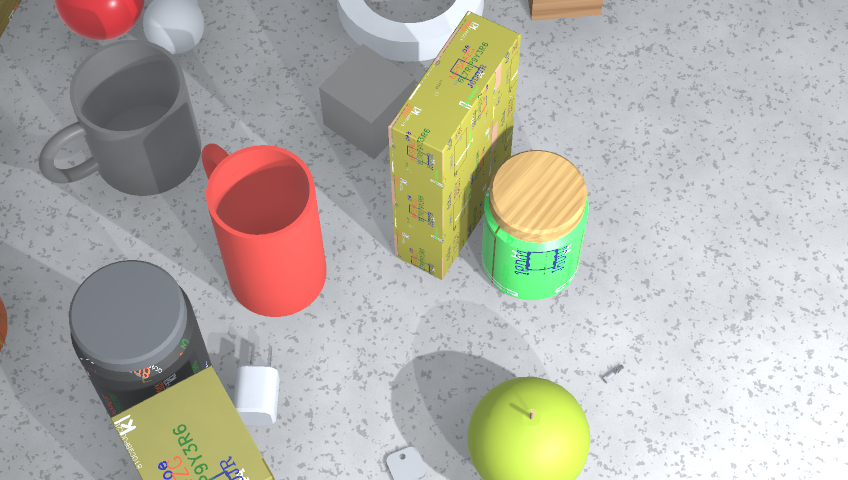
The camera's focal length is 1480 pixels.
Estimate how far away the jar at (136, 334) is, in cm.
86.0
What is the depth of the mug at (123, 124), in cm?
102.6
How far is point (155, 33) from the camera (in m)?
1.049
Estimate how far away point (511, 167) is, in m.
0.922
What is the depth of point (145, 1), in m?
1.103
